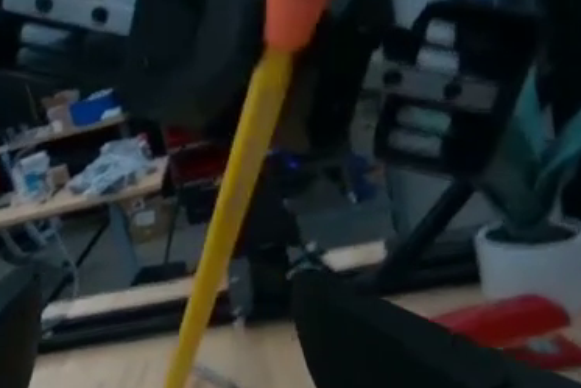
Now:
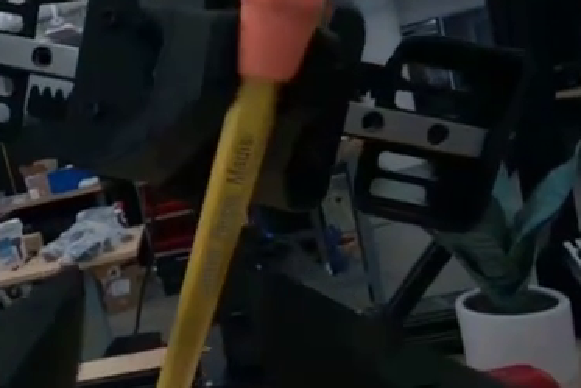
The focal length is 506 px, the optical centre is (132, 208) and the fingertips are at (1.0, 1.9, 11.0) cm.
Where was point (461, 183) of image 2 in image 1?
[473, 134]
